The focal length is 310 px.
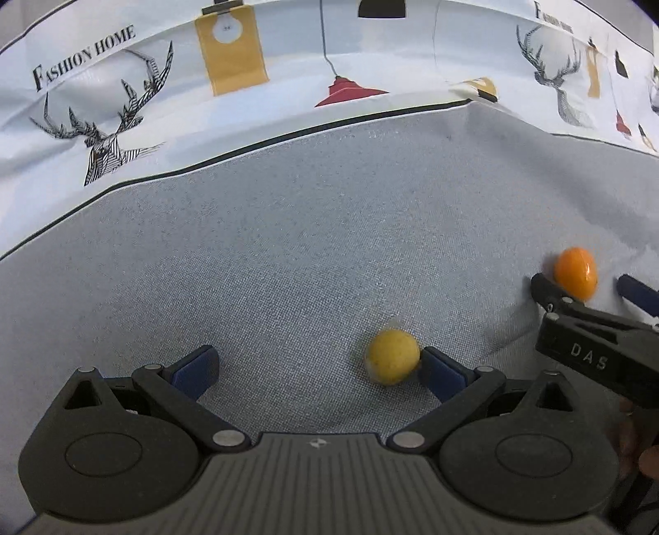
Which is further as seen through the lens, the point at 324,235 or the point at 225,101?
the point at 225,101

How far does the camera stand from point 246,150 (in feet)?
0.72

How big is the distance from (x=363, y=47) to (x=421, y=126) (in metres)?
0.14

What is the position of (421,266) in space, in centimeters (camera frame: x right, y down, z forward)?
(5.8, -0.4, 16.9)

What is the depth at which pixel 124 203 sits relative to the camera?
0.20 meters

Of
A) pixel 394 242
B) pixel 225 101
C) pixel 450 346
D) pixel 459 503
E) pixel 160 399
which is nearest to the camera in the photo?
pixel 459 503

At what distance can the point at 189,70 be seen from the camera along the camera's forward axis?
9.51 inches

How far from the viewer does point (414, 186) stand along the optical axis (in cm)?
19.9

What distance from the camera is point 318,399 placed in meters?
0.13

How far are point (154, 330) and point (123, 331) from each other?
2.2 centimetres

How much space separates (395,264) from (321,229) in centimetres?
4.8

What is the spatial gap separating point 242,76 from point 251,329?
263 mm

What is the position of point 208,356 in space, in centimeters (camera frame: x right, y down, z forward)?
(-5.0, 3.6, 12.6)

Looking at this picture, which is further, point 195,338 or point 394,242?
point 394,242

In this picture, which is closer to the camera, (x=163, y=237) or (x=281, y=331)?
(x=281, y=331)

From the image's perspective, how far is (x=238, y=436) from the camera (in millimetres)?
60

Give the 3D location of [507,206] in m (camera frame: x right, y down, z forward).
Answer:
(0.138, -0.050, 0.193)

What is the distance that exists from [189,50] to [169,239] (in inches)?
8.22

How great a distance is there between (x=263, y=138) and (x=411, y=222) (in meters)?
0.13

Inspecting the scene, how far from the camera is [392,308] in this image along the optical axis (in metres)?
0.16

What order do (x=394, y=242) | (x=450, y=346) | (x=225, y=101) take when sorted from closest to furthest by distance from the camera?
1. (x=450, y=346)
2. (x=394, y=242)
3. (x=225, y=101)

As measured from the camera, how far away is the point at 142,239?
182 millimetres

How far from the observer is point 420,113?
0.23 meters
